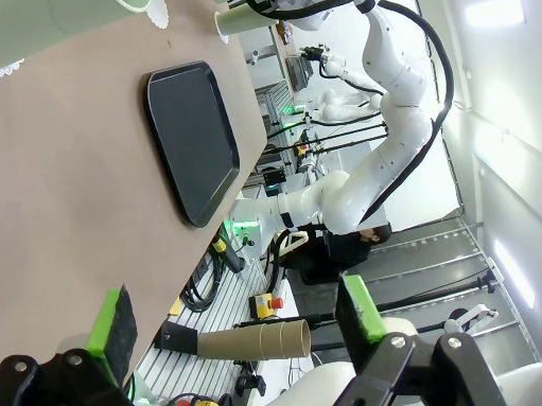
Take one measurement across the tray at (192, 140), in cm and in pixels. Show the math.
Actual size ~ 26.7 cm
Edges: (171, 68), (216, 210)
Size in pixels = sqrt((216 - 171)**2 + (210 - 68)**2) = 149 px
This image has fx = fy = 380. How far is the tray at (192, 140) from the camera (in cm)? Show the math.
Depth = focal length * actual size / size in pixels = 380 * 26.7 / 149 = 68.1 cm
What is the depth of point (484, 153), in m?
3.661
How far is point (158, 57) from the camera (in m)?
0.624
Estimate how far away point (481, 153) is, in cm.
373.2
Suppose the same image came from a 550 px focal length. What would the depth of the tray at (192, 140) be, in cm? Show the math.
Depth = focal length * actual size / size in pixels = 550 * 26.7 / 149 = 98.6 cm
